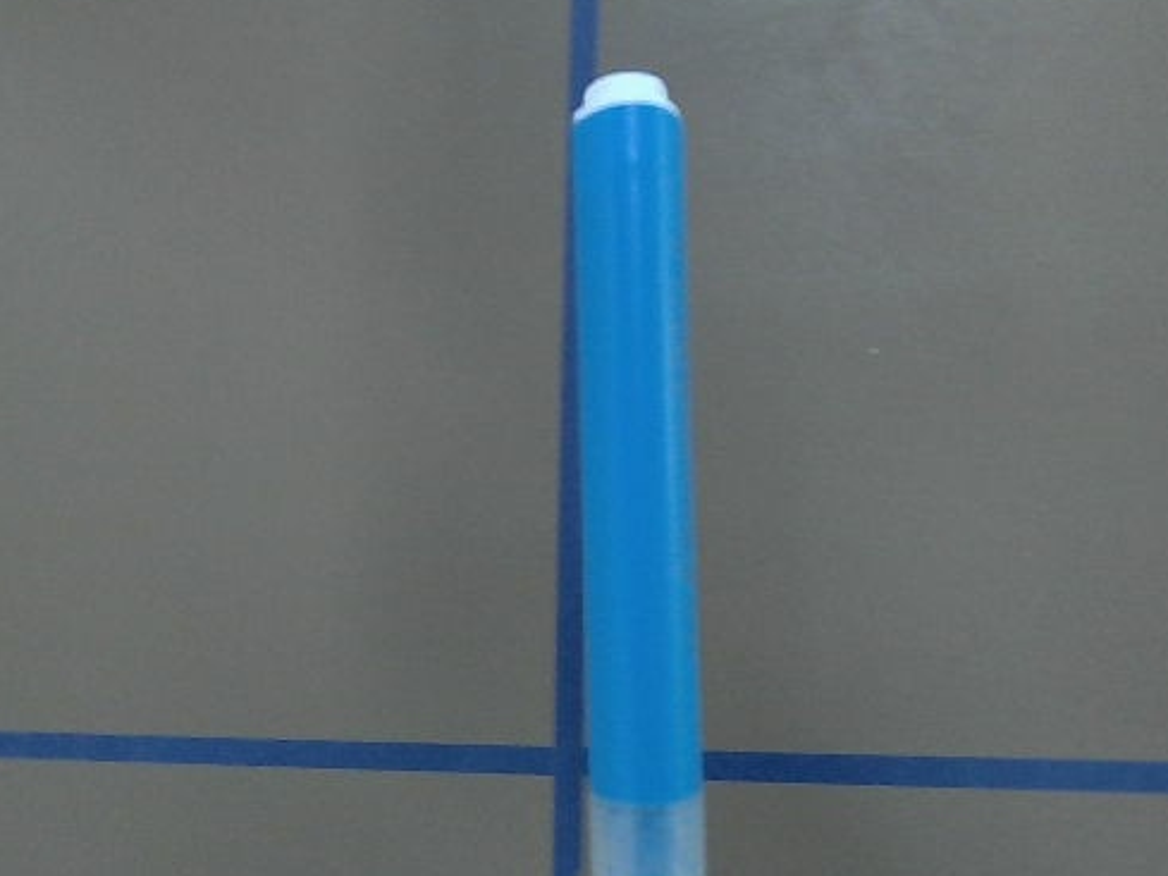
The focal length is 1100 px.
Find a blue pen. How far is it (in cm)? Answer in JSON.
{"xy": [631, 153], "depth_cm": 14.4}
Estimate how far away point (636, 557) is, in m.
0.142
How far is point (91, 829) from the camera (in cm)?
41.1
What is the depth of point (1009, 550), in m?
0.358
